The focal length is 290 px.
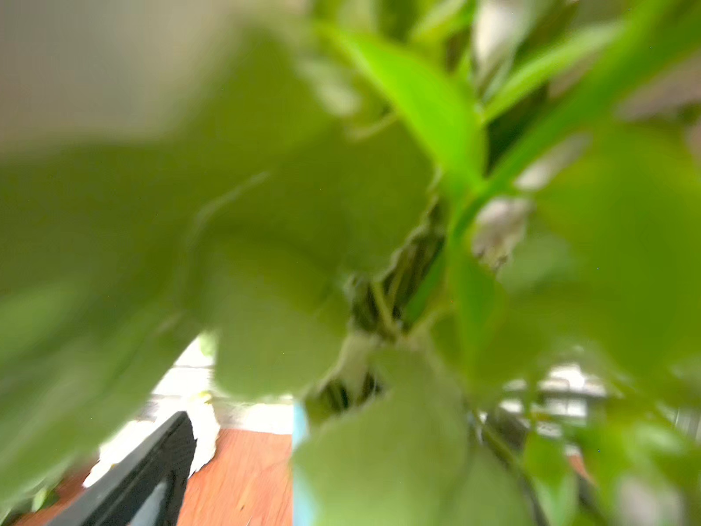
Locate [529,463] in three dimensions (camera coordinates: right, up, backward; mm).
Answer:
(44, -46, -76)

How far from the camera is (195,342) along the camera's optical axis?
102 mm

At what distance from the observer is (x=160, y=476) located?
73 mm

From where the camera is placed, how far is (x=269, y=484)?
31.4cm

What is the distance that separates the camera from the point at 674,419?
8.4cm

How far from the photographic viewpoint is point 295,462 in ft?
0.243

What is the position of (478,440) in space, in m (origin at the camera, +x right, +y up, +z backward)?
(0.032, -0.042, -0.077)

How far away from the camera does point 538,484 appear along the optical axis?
0.073 meters

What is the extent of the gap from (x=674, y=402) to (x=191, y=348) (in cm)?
14.7

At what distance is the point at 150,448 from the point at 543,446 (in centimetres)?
9.9

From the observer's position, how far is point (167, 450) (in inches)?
2.96

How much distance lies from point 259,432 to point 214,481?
7.0 centimetres

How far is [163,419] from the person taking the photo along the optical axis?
390 millimetres

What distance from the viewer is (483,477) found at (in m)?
0.071

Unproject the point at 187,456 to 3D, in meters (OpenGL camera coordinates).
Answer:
(-0.048, -0.053, -0.086)

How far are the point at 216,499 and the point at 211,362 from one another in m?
0.309
